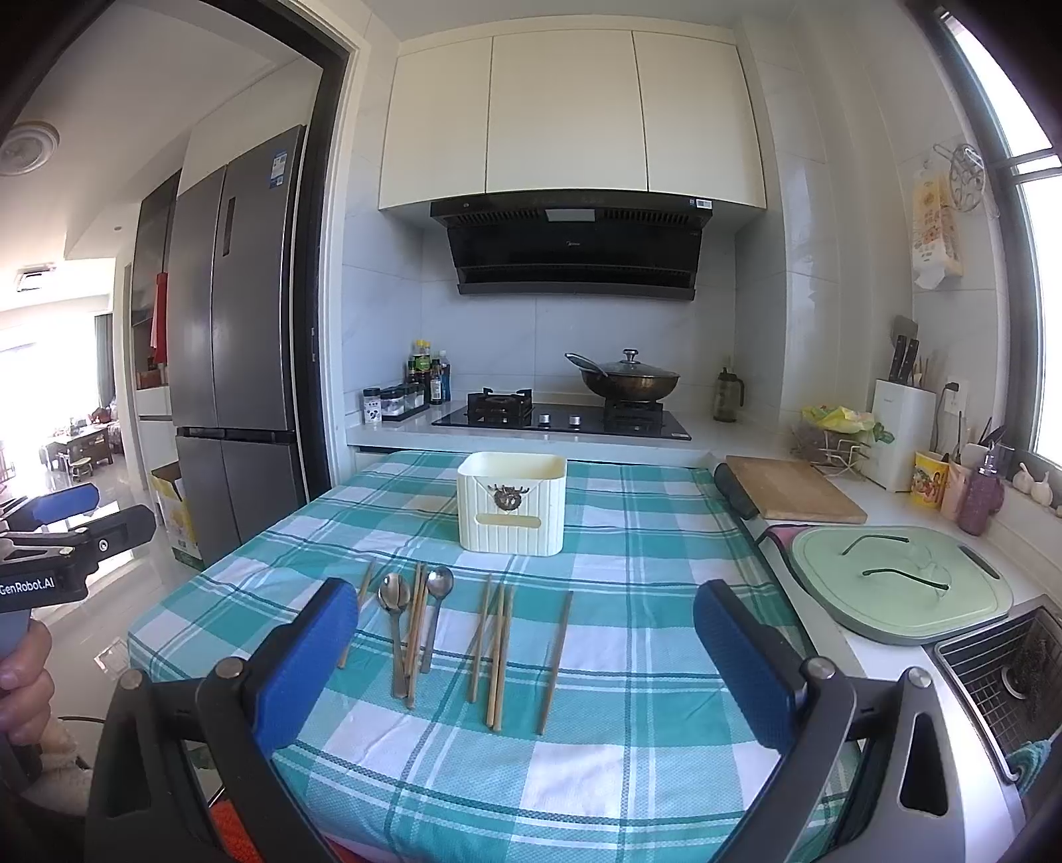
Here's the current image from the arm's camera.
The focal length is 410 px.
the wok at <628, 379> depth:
112.6 centimeters
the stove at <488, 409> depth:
130.2 centimeters
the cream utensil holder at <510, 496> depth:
58.1 centimeters
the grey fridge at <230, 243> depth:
99.9 centimeters
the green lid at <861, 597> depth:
32.3 centimeters
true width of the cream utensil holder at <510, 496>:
15.6 centimeters
